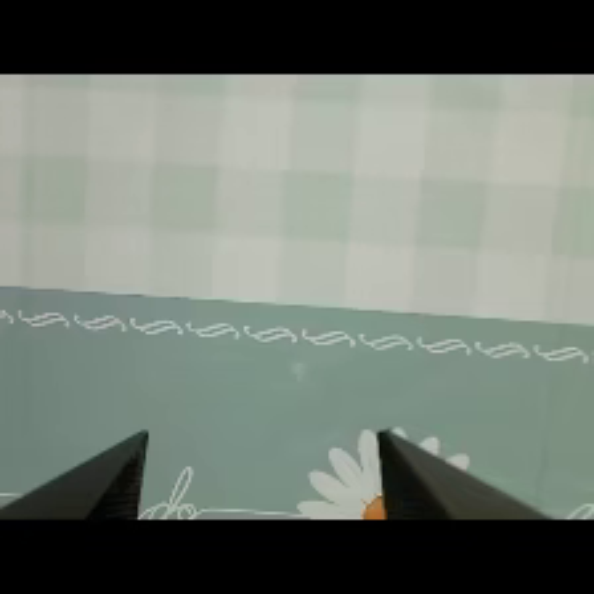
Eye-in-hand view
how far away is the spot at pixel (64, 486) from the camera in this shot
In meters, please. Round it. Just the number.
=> 0.15
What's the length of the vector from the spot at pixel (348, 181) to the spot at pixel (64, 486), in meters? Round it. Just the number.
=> 0.27
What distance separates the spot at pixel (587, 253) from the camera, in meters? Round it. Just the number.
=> 0.37
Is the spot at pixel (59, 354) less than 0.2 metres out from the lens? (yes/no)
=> No.
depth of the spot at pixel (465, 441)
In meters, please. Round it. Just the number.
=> 0.38
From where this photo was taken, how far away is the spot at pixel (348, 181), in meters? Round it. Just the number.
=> 0.37
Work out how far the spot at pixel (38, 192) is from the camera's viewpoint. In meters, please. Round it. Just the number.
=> 0.37
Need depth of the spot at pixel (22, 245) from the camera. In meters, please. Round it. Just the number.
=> 0.38
